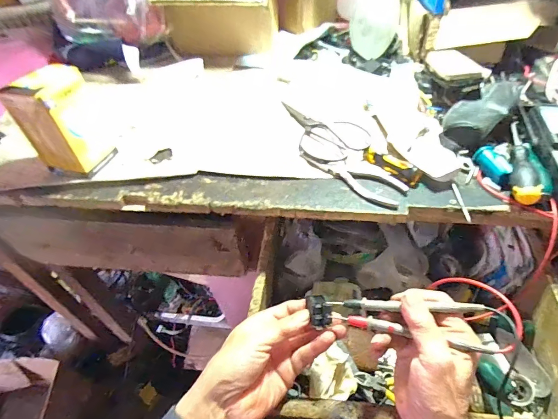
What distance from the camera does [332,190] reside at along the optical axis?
429 mm

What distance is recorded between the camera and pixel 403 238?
0.51m

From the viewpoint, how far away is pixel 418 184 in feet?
1.40

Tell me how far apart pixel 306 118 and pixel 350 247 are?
215 mm

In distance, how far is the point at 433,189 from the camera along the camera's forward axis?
41.9 cm

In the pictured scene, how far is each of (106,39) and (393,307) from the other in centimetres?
70.3

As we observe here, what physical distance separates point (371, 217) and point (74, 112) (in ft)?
1.29

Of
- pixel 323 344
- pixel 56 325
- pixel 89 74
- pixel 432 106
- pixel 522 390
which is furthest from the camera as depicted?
pixel 56 325

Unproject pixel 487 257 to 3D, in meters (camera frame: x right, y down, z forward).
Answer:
(0.329, 0.075, 0.500)

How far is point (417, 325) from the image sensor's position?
0.29 metres

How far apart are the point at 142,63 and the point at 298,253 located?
1.561ft

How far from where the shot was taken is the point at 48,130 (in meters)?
0.42

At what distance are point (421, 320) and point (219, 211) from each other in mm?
264

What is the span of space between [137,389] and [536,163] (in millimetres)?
1124

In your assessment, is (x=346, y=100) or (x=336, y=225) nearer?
(x=336, y=225)

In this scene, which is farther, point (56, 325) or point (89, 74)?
point (56, 325)

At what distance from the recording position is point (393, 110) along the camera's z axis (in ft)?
1.73

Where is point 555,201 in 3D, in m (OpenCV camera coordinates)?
(0.336, -0.009, 0.381)

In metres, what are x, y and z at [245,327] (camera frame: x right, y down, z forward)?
(-0.034, 0.124, 0.351)

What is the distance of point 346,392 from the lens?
41.7cm

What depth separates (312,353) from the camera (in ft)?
1.08

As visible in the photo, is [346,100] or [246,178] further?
[346,100]

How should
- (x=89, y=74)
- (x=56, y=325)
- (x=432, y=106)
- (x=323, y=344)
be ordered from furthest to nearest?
(x=56, y=325) > (x=89, y=74) > (x=432, y=106) > (x=323, y=344)
